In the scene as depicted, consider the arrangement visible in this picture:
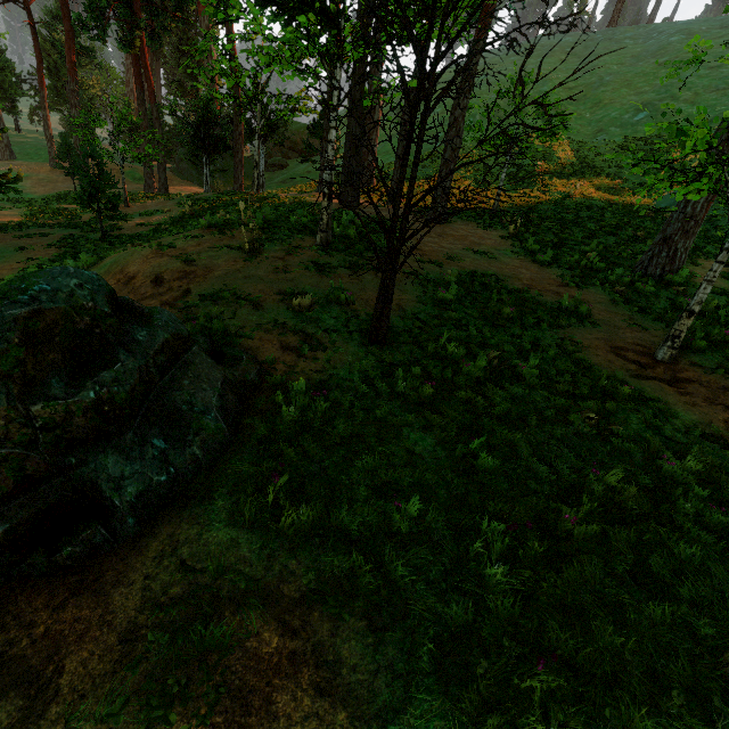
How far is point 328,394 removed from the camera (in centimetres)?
480

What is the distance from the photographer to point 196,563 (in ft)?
9.65

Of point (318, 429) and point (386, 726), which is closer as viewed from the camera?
point (386, 726)

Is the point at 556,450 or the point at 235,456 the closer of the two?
the point at 235,456

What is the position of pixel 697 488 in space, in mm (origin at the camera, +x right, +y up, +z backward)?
(3353, -1244, -3668)

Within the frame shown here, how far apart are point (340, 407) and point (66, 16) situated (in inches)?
1529

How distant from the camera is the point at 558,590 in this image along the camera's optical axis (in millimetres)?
2914

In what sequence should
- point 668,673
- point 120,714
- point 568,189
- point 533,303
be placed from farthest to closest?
point 568,189
point 533,303
point 668,673
point 120,714

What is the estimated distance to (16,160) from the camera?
3544 centimetres

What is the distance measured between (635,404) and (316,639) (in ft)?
17.4

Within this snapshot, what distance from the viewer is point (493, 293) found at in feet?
27.4

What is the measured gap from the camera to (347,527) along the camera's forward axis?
3.23 metres

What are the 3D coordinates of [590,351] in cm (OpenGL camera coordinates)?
(417, 24, -671)

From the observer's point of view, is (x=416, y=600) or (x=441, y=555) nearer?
(x=416, y=600)

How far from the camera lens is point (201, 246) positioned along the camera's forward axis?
9.59 m

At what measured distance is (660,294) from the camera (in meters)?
9.71

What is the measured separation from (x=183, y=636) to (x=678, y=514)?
4558mm

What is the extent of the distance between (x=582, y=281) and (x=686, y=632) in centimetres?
958

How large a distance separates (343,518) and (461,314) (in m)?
5.23

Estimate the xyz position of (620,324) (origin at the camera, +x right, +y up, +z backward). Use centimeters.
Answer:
(568, 90, -809)

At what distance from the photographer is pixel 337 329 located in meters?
6.33

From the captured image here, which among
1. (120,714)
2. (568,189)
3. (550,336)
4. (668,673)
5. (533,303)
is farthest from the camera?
(568,189)

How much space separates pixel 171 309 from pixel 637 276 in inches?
470
